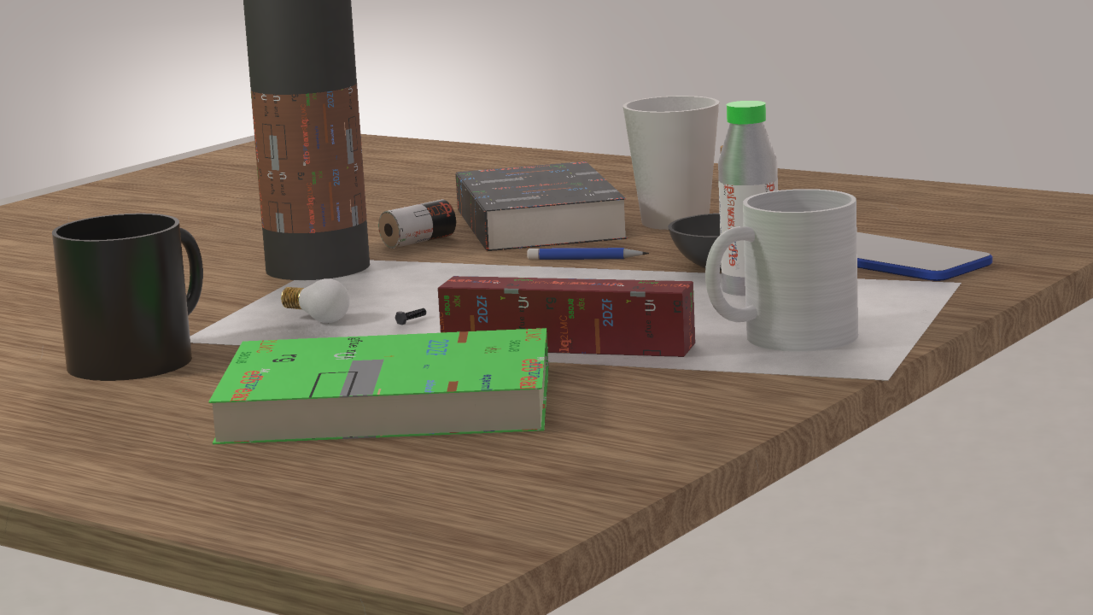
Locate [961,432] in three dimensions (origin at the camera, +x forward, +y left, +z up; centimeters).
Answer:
(435.1, -79.6, -24.0)

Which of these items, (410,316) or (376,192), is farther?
(376,192)

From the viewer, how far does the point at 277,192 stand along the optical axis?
1862mm

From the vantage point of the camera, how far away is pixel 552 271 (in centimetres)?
186.2

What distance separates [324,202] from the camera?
186.0 cm

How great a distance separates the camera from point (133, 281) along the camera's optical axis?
1595mm

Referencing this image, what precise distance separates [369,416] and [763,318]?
313 millimetres

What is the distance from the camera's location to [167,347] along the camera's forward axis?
1.620 metres

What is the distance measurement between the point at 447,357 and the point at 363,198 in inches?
15.87

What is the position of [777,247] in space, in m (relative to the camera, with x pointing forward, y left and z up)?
(1.579, -0.161, 0.042)

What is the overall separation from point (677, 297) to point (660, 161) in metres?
0.405

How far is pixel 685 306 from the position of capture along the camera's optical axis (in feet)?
5.220

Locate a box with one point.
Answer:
(576,313)

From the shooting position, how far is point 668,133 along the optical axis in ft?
6.428

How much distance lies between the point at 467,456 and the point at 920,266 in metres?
0.527

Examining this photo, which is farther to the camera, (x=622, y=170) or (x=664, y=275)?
(x=622, y=170)

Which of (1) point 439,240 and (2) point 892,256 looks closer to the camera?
(2) point 892,256

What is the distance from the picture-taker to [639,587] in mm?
3663

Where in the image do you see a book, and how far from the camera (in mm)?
(540, 206), 1944 mm
